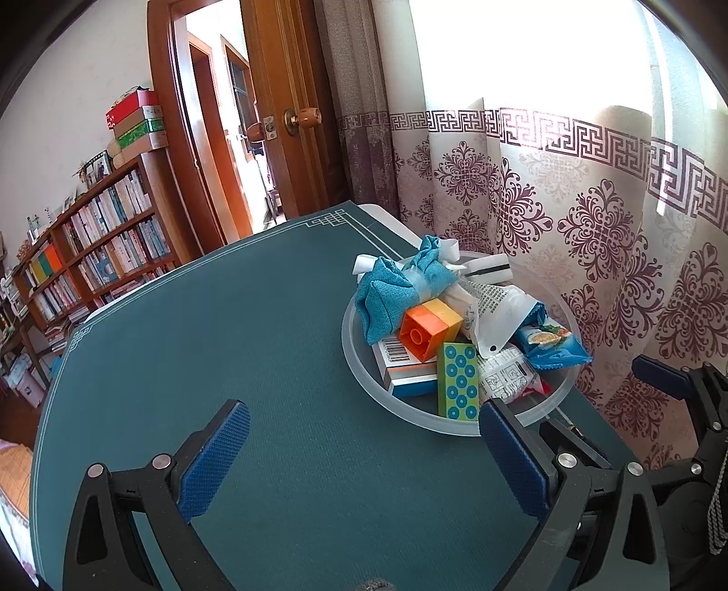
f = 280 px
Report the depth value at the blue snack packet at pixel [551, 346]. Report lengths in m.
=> 0.188 m
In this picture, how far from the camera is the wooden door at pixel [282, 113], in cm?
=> 48.5 cm
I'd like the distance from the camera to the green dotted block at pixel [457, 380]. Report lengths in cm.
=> 19.5 cm
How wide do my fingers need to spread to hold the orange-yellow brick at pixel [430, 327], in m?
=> 0.049 m
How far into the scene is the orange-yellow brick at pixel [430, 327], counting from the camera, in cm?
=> 20.5 cm
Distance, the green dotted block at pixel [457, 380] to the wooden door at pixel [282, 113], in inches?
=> 25.2 in
